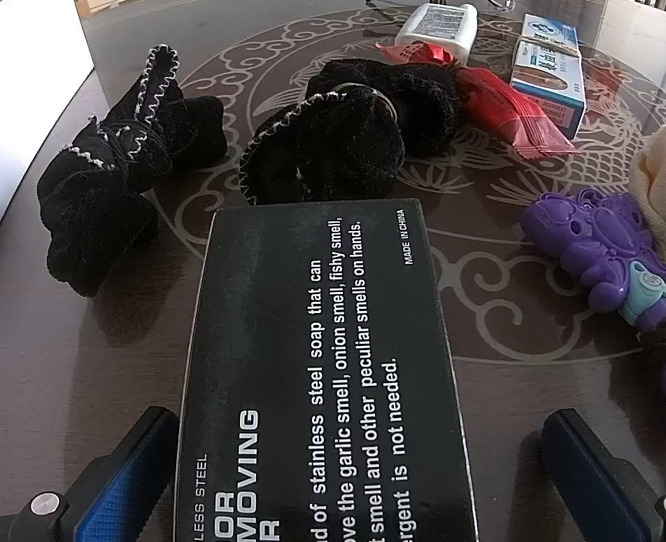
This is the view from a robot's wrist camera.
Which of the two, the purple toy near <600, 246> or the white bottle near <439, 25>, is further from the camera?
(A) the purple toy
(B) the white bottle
B
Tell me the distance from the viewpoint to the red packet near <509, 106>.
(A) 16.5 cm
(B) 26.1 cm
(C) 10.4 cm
A
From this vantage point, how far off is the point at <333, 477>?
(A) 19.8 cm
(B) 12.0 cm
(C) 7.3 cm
C
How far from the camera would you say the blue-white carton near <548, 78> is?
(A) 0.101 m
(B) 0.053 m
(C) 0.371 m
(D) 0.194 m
D
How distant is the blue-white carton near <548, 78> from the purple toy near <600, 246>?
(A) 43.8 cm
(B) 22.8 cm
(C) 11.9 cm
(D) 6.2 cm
C
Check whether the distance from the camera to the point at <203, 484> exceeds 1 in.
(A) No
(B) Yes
B
